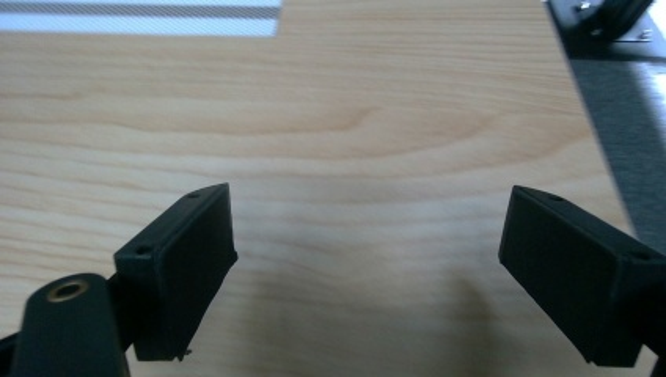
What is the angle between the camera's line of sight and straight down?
29 deg
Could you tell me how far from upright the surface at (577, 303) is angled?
5 deg
